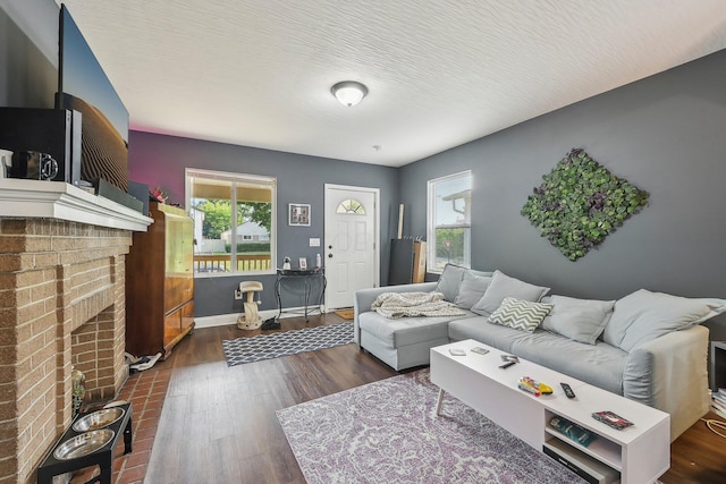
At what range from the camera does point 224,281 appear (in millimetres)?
4188

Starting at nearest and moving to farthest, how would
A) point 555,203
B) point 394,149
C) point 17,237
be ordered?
point 17,237 → point 555,203 → point 394,149

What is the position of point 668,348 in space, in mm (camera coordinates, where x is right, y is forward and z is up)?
(1748, 1702, -610)

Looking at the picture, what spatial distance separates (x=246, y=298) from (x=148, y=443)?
256 cm

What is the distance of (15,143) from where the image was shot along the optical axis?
1318mm

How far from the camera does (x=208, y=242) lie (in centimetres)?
416

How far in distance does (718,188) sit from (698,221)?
0.25 metres

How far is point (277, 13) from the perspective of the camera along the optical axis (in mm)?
1761

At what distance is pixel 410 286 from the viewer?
12.1 ft

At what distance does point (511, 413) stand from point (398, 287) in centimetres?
208

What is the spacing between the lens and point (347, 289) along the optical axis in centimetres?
511

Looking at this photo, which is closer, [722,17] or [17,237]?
[17,237]

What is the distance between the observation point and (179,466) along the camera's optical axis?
1594mm

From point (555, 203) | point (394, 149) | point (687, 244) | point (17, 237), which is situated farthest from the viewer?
point (394, 149)

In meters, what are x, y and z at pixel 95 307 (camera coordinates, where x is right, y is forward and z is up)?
(-1.76, 1.96, -0.43)

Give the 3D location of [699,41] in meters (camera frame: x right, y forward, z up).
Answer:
(2.26, 2.00, 1.35)

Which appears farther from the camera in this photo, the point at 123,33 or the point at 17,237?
the point at 123,33

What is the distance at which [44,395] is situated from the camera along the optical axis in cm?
135

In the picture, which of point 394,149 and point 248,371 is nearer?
point 248,371

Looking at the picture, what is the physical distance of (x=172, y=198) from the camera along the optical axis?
3.90m

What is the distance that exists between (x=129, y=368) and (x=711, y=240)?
15.6 feet

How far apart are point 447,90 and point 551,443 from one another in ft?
8.63

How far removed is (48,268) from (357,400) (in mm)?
1968
